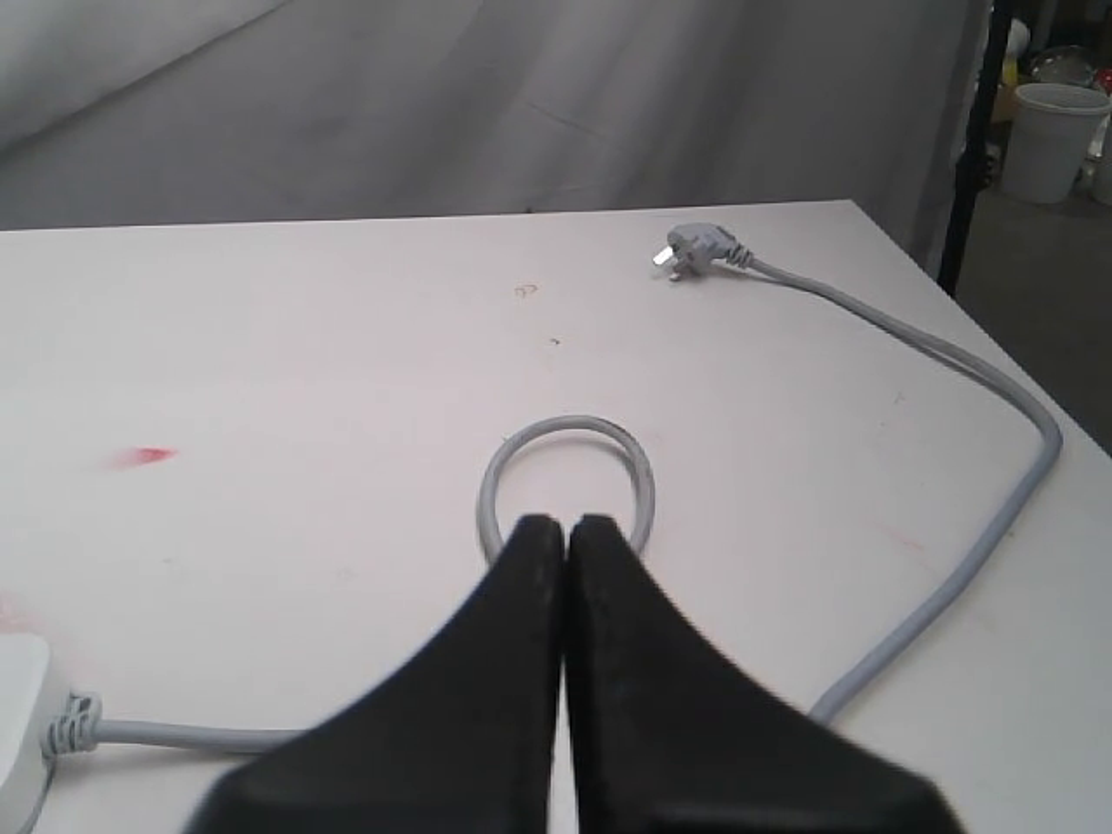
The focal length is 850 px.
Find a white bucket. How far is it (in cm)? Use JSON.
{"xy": [1053, 139], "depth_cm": 267.3}
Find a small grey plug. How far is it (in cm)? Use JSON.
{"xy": [694, 252], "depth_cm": 58.0}
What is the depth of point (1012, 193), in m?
2.836
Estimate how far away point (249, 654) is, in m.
0.329
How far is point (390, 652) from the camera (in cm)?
33.0
